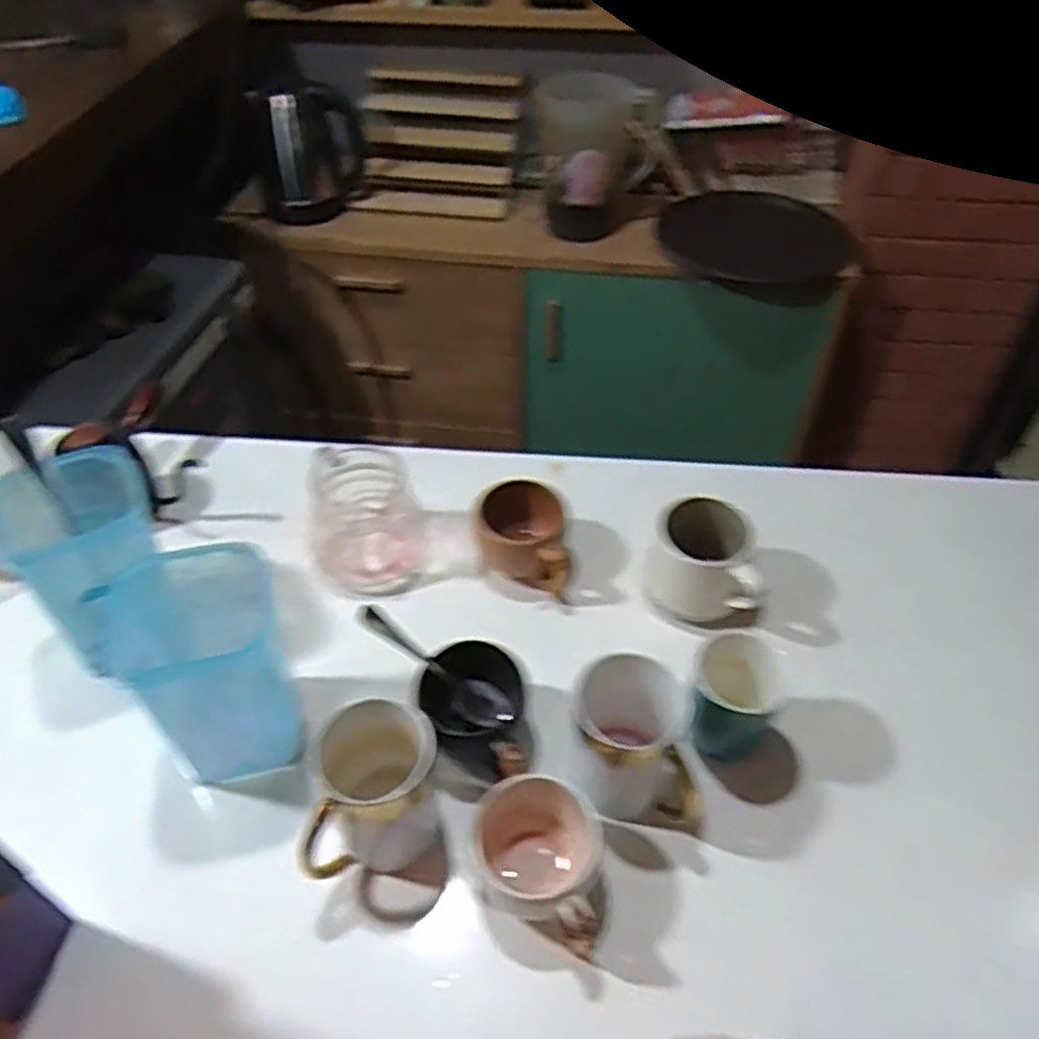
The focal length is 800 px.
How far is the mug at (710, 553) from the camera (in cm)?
66.2
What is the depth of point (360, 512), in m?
0.652
